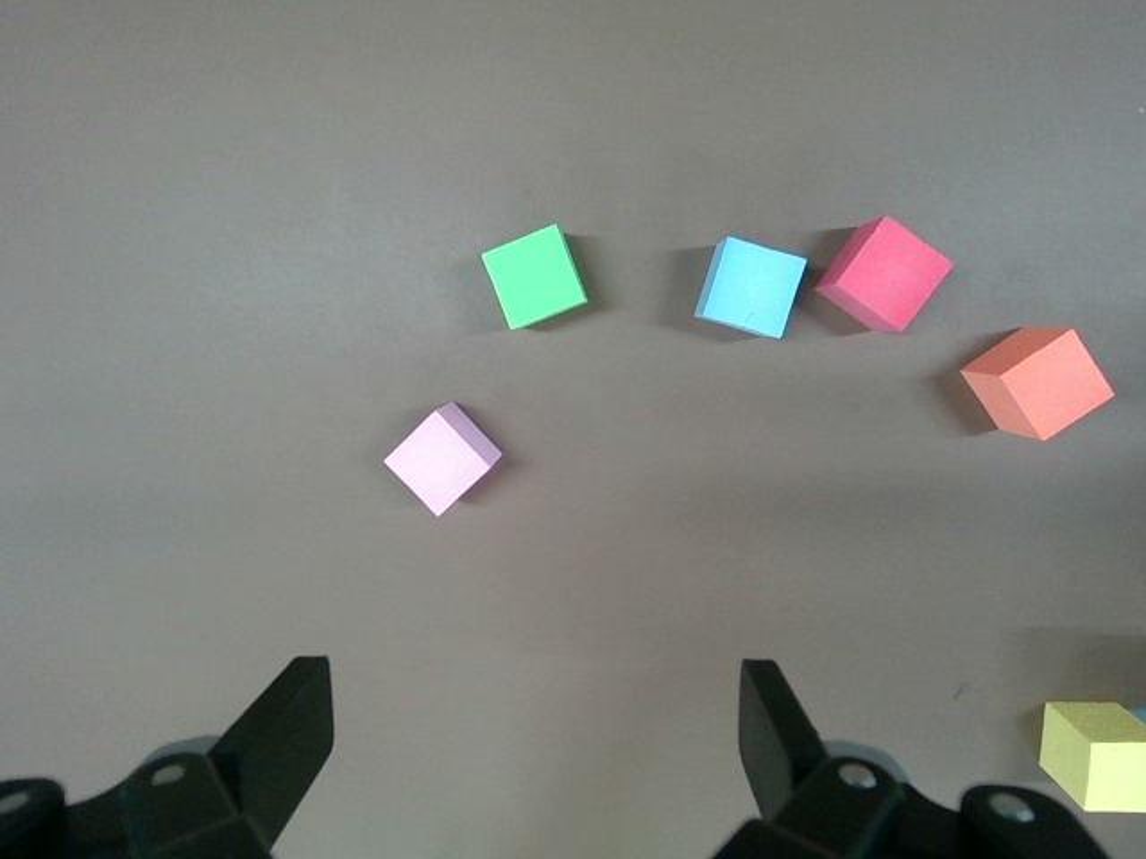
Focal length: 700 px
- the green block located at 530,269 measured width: 6.0cm
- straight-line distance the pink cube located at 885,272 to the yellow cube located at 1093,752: 42.1cm
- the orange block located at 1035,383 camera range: 50.5cm
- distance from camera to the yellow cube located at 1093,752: 55.2cm
